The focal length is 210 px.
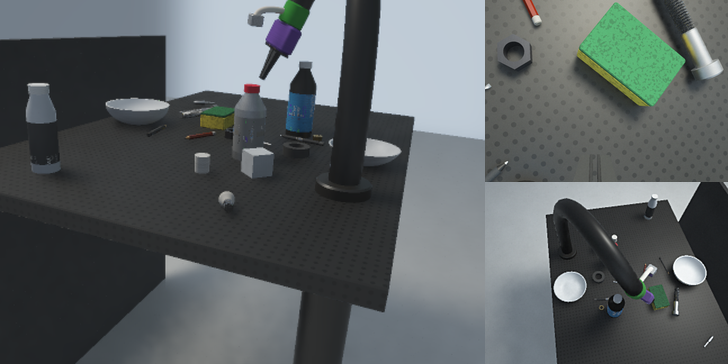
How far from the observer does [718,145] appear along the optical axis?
0.271 metres

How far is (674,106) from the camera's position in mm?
261

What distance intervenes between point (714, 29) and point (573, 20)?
0.181 m

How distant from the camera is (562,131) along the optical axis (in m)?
0.230

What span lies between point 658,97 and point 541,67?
0.429 ft

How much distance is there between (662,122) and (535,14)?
0.191 m

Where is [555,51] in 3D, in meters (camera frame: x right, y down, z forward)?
(-0.058, -0.045, 0.234)

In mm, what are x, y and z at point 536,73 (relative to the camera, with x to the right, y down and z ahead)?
(-78, -19, 228)

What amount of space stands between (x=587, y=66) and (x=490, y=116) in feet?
0.390

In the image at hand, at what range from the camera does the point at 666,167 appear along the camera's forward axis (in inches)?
10.01

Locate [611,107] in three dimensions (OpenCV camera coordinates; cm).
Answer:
(0.5, 1.9, 24.4)

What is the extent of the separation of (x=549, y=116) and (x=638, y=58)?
115 mm

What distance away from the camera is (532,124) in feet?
0.735

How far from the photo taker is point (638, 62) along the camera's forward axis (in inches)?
8.47

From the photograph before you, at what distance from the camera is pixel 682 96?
264mm

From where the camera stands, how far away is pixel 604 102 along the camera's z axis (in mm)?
243

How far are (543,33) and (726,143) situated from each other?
0.260 meters

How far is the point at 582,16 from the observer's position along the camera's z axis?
0.243 metres
